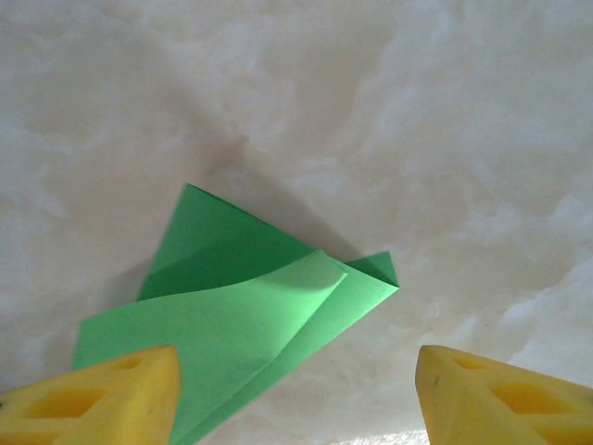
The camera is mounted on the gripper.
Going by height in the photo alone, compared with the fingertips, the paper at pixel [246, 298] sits higher.
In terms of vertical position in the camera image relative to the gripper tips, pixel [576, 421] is further down.
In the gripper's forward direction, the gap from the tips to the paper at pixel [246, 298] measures 0.031 meters.
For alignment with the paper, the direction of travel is left.
